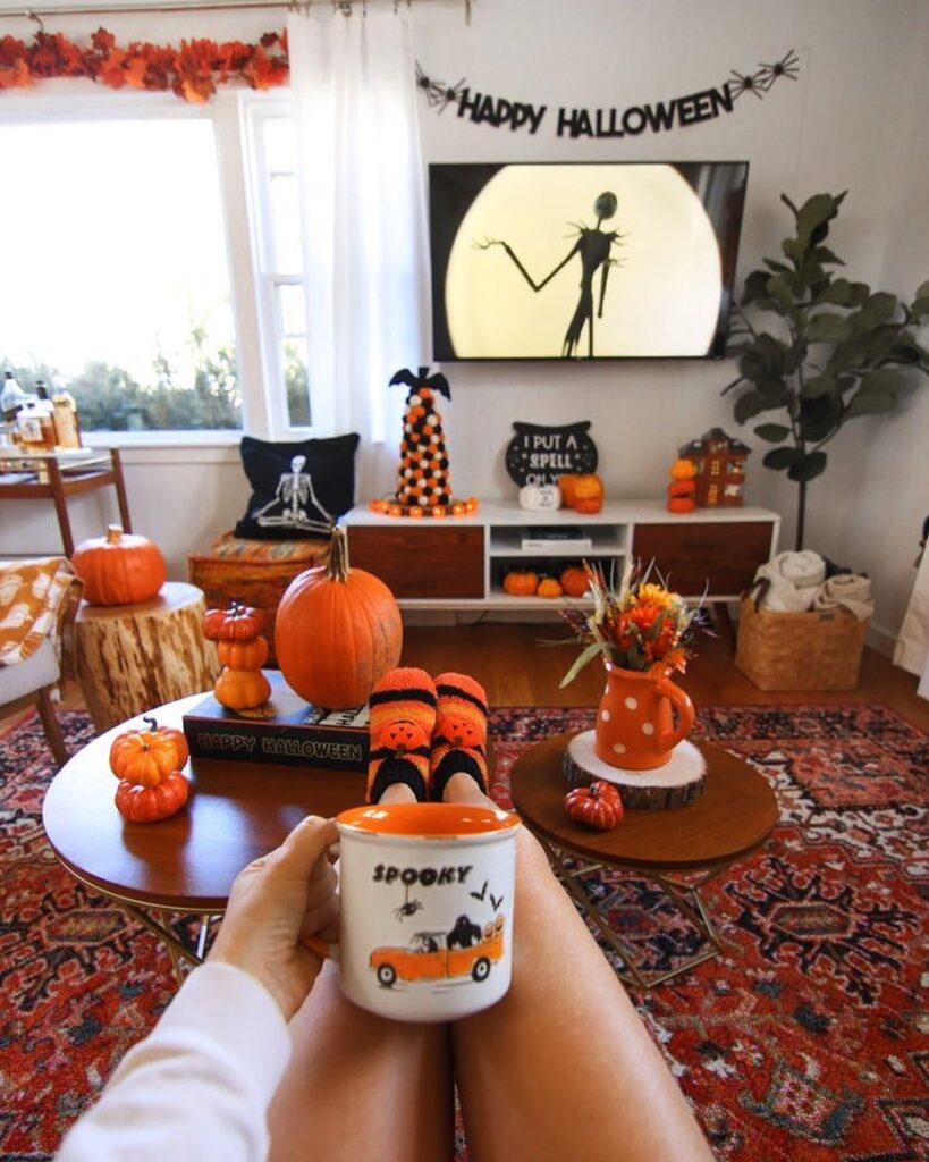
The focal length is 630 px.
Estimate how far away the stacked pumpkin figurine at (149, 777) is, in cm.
88.7
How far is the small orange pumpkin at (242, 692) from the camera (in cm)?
102.2
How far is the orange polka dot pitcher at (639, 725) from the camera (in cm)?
102.2
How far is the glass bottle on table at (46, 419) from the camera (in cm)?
240.6
